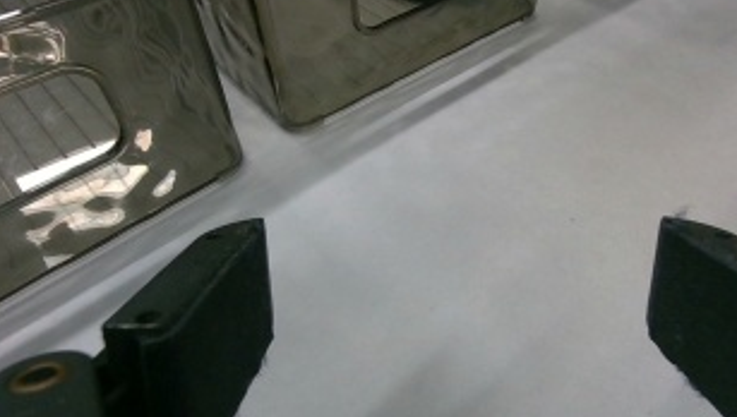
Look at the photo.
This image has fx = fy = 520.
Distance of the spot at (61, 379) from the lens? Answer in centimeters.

roughly 6.4cm

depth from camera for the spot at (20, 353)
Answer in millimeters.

roughly 156mm

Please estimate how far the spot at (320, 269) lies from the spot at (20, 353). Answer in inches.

roughly 3.4in

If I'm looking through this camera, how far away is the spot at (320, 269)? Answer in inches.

roughly 6.6in

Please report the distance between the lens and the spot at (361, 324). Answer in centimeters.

roughly 15.2cm

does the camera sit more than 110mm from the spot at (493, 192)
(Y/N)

Y

